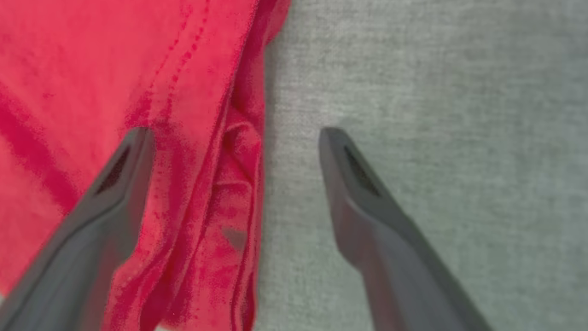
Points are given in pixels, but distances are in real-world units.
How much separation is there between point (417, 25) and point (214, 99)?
0.05m

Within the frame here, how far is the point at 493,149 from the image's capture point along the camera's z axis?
0.355ft

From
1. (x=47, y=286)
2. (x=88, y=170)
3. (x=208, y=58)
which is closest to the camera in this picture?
(x=47, y=286)

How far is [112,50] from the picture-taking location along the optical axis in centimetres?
11.2

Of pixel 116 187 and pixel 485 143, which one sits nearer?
pixel 116 187

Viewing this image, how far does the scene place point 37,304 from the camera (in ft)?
0.20

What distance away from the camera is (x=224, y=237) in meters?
0.12

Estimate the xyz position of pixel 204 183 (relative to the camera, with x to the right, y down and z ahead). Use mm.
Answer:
(-24, 5, 112)

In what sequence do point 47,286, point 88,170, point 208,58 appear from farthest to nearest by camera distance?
1. point 88,170
2. point 208,58
3. point 47,286

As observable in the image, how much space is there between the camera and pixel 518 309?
0.12m

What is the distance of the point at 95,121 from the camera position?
11.9 centimetres

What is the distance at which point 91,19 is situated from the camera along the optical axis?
0.11 meters

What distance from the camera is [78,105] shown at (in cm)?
12.0

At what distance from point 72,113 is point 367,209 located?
94 mm

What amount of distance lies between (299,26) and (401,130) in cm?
3.8

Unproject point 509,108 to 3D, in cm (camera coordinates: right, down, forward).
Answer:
(5.1, -1.4, 10.5)

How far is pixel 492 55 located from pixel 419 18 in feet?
0.06

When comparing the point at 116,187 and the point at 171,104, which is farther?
the point at 171,104

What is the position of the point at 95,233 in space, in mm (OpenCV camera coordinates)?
(-35, 12, 72)

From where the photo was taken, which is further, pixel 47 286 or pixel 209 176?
pixel 209 176

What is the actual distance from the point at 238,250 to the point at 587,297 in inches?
3.46

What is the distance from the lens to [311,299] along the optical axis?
130 mm
